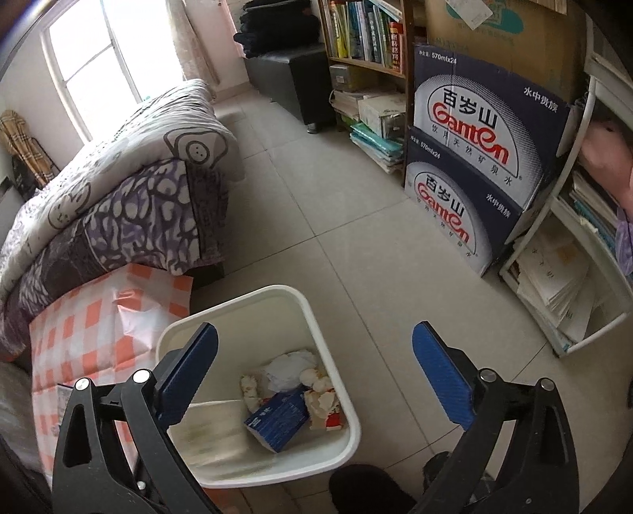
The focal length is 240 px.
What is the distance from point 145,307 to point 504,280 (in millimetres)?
803

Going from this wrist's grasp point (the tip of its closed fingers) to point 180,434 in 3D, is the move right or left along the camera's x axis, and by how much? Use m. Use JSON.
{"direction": "left", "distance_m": 0.171}

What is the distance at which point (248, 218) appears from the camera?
769 mm

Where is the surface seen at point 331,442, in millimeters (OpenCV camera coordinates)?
(23, 284, 299)

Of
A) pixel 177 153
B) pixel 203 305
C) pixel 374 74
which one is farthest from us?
pixel 374 74

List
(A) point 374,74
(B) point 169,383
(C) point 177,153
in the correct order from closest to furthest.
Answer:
(B) point 169,383
(C) point 177,153
(A) point 374,74

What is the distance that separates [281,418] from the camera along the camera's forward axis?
359 mm

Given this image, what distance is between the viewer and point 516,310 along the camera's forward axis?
0.449 m

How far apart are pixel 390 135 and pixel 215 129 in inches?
19.17

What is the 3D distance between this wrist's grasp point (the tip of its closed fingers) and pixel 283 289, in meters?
0.165

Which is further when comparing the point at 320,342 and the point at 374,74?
the point at 374,74

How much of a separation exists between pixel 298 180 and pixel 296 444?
2.580 ft

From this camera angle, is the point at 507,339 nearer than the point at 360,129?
Yes

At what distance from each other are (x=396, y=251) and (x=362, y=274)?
11.2 cm

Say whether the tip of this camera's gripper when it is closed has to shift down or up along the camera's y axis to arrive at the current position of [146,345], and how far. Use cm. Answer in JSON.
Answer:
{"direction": "down", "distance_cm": 8.8}

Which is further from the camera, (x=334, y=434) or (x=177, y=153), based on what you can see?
(x=177, y=153)

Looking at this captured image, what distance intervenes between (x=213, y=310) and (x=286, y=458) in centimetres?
24.1

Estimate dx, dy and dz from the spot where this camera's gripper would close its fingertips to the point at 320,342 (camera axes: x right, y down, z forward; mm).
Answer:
(3, 52, 118)

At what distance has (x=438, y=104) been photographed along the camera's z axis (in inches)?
16.13

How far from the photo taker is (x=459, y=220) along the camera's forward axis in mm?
520

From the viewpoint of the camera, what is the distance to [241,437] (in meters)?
0.332

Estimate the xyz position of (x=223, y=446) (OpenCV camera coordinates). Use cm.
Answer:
(-14.4, 29.0, 27.3)

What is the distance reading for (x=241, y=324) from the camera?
1.033ft

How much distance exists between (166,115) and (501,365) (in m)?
1.012

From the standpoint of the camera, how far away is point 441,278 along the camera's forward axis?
545 mm

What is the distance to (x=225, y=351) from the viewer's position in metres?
0.353

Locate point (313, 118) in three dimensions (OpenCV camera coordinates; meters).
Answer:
(-0.016, -0.624, 0.959)
